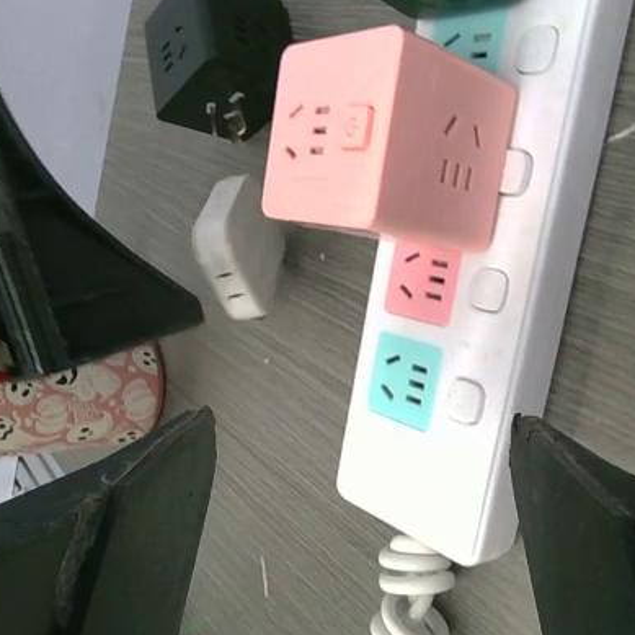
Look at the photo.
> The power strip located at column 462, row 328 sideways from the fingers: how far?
right: 3.7 cm
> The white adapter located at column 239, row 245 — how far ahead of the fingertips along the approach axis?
15.5 cm
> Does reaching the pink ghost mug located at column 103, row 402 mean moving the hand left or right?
left
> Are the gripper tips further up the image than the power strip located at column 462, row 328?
no
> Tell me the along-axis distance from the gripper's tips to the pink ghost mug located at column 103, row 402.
15.7 cm
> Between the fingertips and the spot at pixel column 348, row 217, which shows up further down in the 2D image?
the fingertips
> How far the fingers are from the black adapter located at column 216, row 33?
25.0 cm
